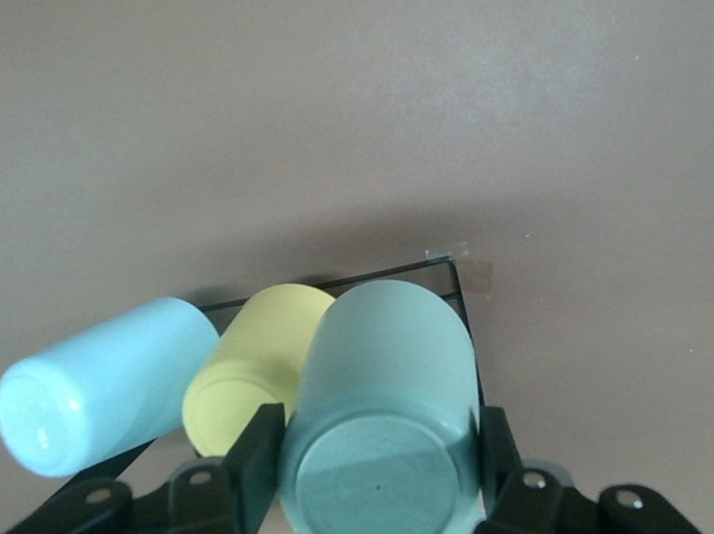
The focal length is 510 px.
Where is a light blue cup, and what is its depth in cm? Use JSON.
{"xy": [108, 389], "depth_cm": 22.7}
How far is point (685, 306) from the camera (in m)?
0.364
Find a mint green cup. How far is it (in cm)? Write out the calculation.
Position in the image: (383, 402)
Endpoints: (290, 419), (480, 419)
Size in pixels = 480 − 290 = 190 px
Actual size ≈ 5.4 cm
Depth = focal length × actual size / size in pixels = 510 × 5.4 / 190 = 14.5 cm
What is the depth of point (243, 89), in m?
0.345
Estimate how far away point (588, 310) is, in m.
0.367
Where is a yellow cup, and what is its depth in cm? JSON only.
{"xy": [252, 369], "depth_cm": 20.3}
